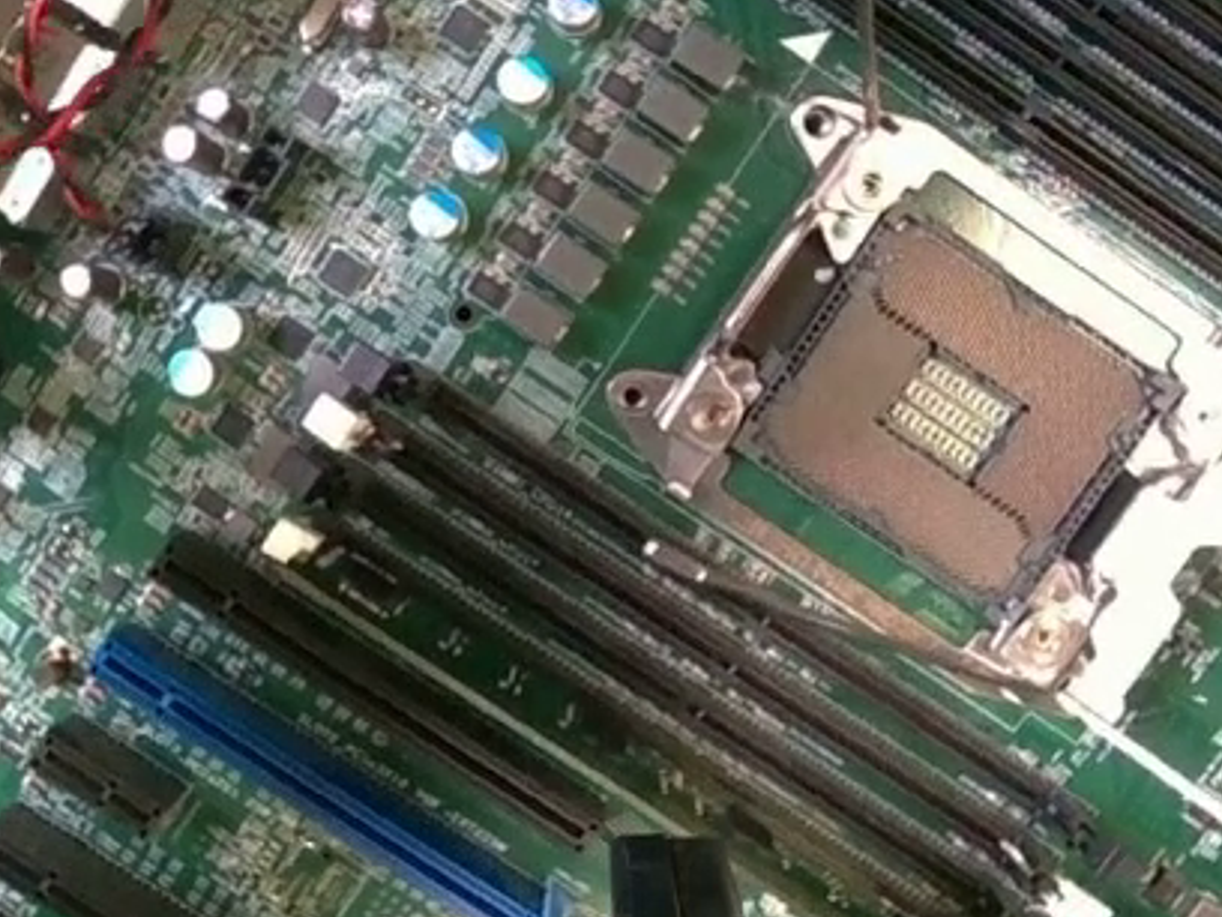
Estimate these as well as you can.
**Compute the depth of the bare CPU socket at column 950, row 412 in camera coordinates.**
About 20.5 cm

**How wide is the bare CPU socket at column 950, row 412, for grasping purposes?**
About 5.8 cm

